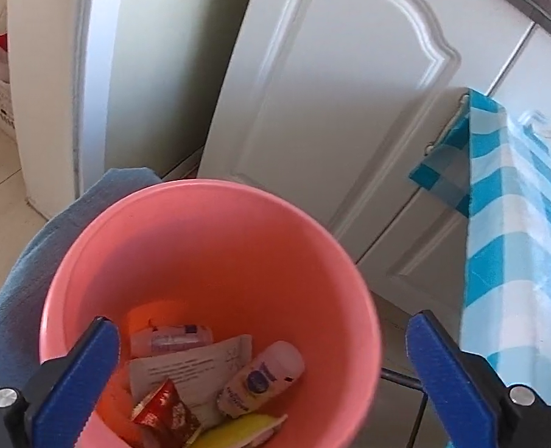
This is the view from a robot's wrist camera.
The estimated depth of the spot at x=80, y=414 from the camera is 8 centimetres.
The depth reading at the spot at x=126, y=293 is 32 centimetres.
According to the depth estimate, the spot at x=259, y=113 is 66 centimetres from the camera.
